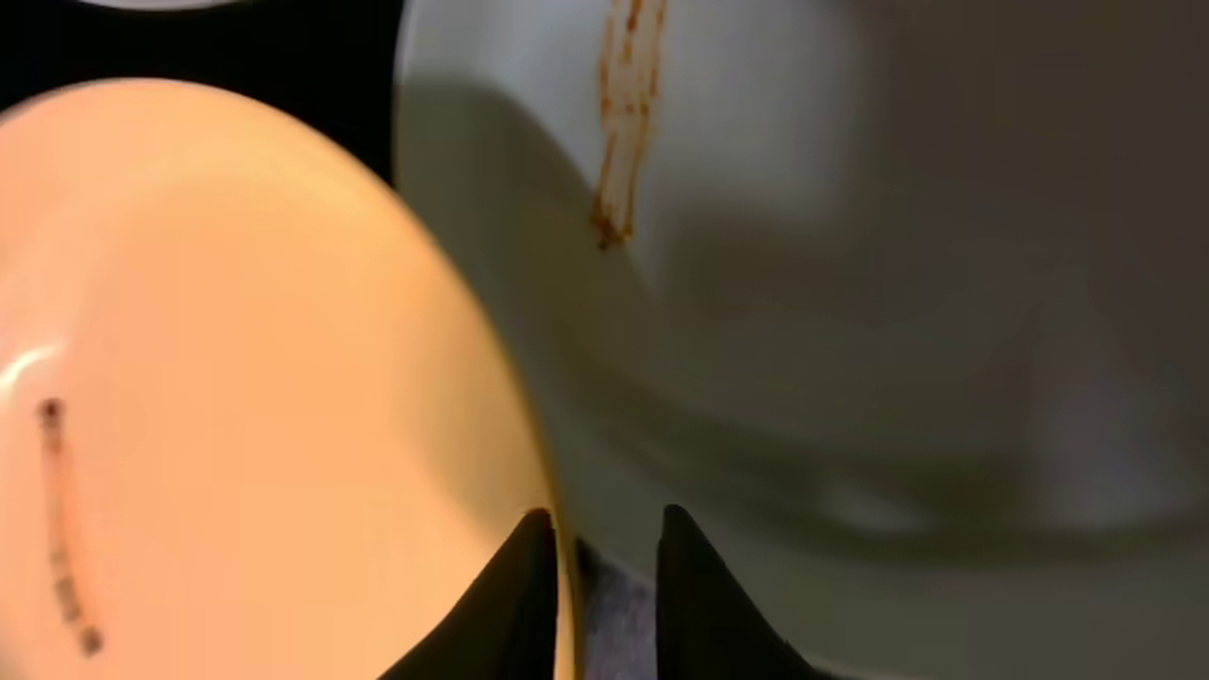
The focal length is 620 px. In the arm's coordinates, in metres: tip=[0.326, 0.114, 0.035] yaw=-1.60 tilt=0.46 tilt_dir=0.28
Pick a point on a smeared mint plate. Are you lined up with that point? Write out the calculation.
Smeared mint plate: pixel (794, 284)
Going straight down, the gripper lands at: (611, 533)
Error right in the picture ≈ 0.033 m
Error up in the picture ≈ 0.045 m
Picture right, in the arm's axes = (cos(yaw), sin(yaw)) = (cos(-1.60), sin(-1.60)) = (-0.029, -1.000)
Picture up, in the arm's axes = (-sin(yaw), cos(yaw)) = (1.000, -0.029)
Move = error right · picture right + error up · picture up = 0.033 · (-0.029, -1.000) + 0.045 · (1.000, -0.029) = (0.044, -0.034) m
New position = tip + move = (0.326, 0.114) + (0.044, -0.034) = (0.370, 0.080) m
Distance to move = √(0.044² + (-0.034)²) = 0.056 m
Lined up (within 0.02 m)? 0.056 ≥ 0.02, so no
